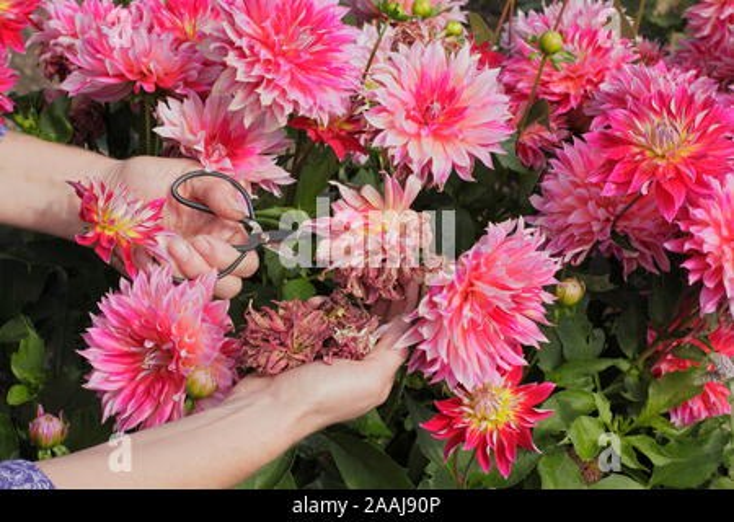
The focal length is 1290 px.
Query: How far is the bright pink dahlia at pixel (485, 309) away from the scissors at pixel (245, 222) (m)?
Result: 0.227 m
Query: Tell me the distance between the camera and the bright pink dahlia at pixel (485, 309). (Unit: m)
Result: 0.963 m
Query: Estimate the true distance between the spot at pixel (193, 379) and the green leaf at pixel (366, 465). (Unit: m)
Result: 0.175 m
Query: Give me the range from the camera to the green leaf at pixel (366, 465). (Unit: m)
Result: 1.069 m
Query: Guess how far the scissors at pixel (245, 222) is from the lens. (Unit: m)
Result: 1.069 m
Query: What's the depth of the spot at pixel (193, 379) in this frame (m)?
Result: 0.985 m
